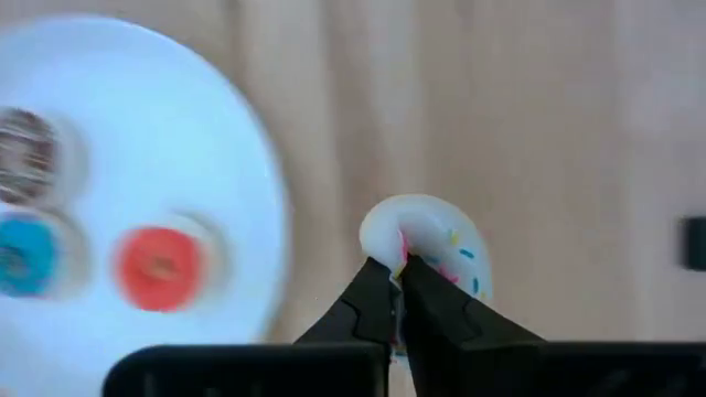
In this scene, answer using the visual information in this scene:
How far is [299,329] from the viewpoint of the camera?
0.640 feet

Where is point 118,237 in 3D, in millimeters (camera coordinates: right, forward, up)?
(-126, 188, -19)

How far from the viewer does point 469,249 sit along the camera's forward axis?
0.111 m

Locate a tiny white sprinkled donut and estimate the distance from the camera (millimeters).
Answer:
[434,239], 107 millimeters

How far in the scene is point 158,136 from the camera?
0.181 m

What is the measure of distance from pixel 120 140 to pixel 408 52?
6.10 inches

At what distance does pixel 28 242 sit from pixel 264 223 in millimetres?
122

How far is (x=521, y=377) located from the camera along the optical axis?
0.128ft

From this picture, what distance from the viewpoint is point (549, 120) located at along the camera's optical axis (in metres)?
0.176

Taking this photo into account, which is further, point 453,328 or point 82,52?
point 82,52

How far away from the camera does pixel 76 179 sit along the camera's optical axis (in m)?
0.187

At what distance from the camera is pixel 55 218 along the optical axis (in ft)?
0.614

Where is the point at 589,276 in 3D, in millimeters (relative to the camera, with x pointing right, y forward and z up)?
(120, 182, -38)

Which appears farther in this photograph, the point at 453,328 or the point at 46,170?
the point at 46,170

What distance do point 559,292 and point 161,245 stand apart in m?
0.201

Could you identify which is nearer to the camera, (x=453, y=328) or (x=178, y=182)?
(x=453, y=328)

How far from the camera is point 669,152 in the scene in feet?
0.571

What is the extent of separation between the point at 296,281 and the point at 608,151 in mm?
173
